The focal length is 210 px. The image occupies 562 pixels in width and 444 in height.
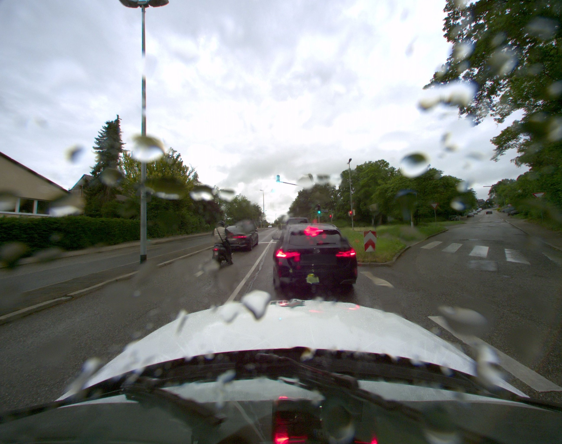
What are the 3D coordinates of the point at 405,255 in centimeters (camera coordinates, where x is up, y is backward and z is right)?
(-142, -876, 500)

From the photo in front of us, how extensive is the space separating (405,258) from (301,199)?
58792 mm

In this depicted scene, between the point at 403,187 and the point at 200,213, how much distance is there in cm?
3484

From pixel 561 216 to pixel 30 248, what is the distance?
31.8 metres

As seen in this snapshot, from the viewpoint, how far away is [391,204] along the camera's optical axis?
19.9 metres

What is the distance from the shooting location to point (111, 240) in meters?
17.4

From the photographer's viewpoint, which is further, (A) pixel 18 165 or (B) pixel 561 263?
(A) pixel 18 165

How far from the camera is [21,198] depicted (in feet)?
60.0

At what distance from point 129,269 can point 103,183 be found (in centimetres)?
2595

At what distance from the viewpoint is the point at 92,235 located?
1579 cm

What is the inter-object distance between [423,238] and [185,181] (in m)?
28.2

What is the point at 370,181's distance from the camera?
41.7m

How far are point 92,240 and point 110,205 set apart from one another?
960 centimetres

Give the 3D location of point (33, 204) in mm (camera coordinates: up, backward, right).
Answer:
(1688, -22270, -26616)

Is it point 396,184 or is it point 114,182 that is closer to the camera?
point 396,184

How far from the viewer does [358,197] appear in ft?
156

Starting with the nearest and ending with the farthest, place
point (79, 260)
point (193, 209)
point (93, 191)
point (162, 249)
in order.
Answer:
1. point (79, 260)
2. point (162, 249)
3. point (93, 191)
4. point (193, 209)

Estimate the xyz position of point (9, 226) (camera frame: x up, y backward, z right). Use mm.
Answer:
(-300, -10985, -14390)

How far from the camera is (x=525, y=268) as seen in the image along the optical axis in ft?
19.7

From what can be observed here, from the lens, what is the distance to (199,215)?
4032 centimetres

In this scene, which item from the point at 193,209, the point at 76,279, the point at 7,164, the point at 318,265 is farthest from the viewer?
the point at 193,209

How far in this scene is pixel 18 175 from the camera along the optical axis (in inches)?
714

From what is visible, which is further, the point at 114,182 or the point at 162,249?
the point at 114,182
